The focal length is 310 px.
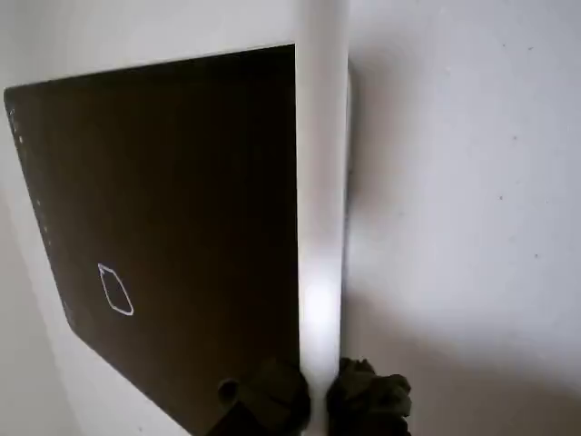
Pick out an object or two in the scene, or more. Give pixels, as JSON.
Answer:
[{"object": "apple pencil", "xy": [322, 182]}]

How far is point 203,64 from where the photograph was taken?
0.090 m

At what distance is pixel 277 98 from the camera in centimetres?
7.8

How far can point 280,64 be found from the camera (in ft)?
0.248

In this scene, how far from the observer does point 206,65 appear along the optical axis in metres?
0.089
